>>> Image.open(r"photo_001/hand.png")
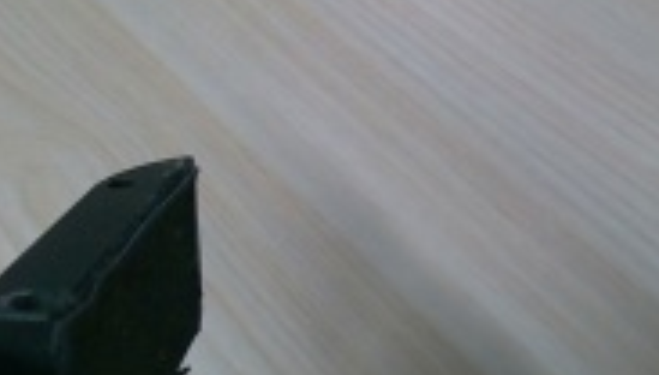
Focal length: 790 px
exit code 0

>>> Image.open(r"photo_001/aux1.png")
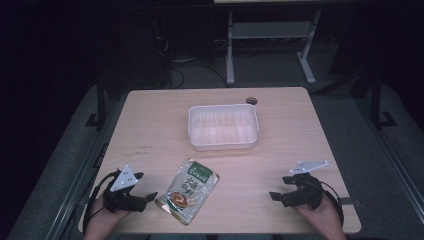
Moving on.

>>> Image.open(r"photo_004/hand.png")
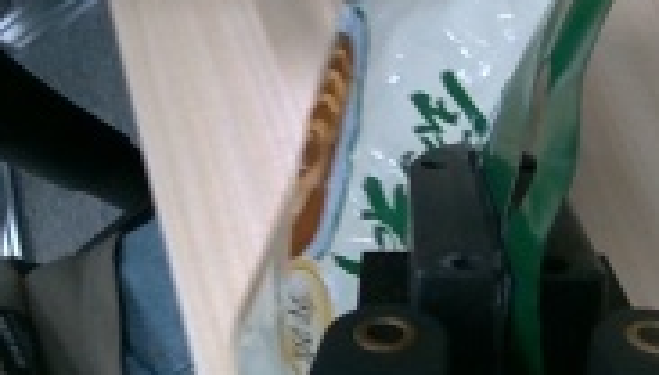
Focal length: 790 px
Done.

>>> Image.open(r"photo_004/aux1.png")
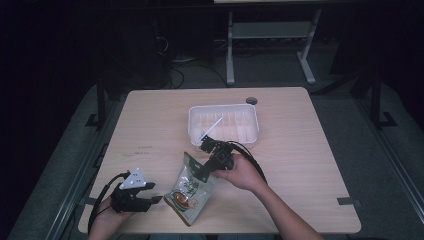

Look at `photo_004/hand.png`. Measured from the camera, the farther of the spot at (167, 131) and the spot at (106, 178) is the spot at (106, 178).
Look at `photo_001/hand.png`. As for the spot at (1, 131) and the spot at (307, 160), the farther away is the spot at (1, 131).
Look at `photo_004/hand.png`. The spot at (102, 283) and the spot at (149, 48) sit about 0.16 m from each other.
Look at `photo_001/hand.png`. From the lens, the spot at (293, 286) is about 0.14 m away.
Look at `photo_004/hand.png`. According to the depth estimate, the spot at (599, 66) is 0.19 m from the camera.
